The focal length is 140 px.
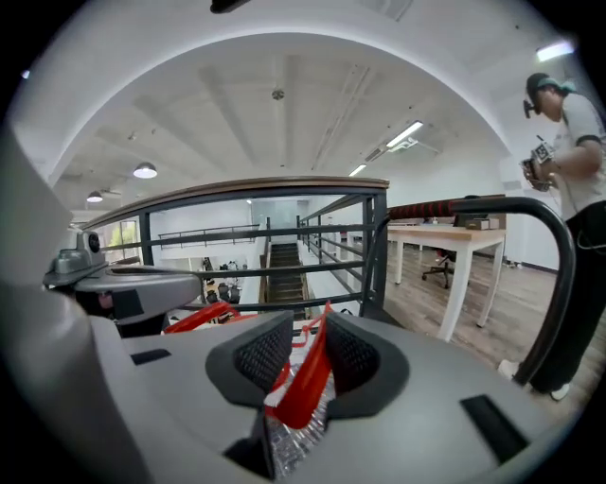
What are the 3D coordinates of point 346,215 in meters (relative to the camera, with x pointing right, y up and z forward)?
(1.960, 1.427, 6.674)

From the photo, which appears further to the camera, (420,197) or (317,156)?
(317,156)

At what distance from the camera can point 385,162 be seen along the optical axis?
4.89 metres

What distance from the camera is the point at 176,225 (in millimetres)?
6005

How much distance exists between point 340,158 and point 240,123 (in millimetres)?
3794

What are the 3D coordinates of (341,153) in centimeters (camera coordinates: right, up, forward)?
(134.7, 341.0, 475.3)

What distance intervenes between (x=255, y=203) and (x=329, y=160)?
4.06m

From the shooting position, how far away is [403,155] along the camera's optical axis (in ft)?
13.25

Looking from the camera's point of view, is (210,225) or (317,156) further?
(210,225)

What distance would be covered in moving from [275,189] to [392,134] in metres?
4.79

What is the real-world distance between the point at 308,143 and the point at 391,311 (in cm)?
527.6

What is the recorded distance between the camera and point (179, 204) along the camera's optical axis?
0.56m

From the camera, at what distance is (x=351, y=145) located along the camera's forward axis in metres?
4.13

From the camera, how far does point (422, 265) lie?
227.2cm

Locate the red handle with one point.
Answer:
[303,379]

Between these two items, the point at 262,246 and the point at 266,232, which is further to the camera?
the point at 262,246

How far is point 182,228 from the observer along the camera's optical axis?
20.026ft

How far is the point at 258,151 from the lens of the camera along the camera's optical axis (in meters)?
4.78
